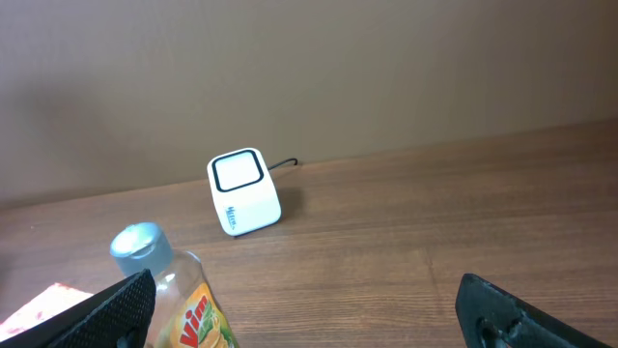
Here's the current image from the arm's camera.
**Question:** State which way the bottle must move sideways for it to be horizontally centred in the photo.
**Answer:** right

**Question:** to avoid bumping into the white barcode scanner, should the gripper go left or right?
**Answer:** right

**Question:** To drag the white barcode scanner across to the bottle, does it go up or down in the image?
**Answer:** down

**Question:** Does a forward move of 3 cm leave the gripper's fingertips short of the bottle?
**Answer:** yes

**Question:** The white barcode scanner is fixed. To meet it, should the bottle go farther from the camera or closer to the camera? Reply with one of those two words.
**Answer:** farther

